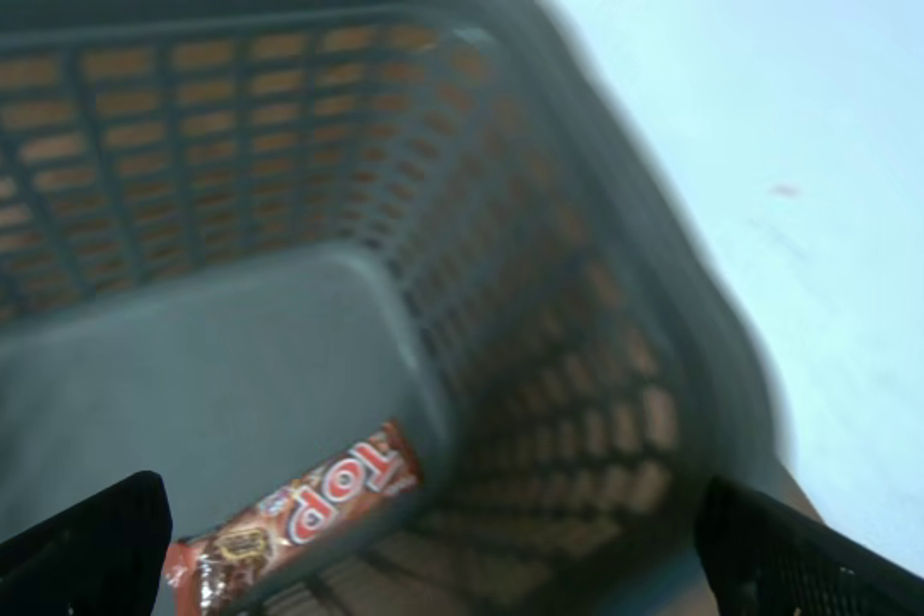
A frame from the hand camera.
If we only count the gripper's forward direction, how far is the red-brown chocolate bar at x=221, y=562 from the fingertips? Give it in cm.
17.1 cm
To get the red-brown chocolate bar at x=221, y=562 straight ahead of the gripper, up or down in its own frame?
down
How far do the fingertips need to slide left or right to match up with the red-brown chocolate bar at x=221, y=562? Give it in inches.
left: 5.1 in
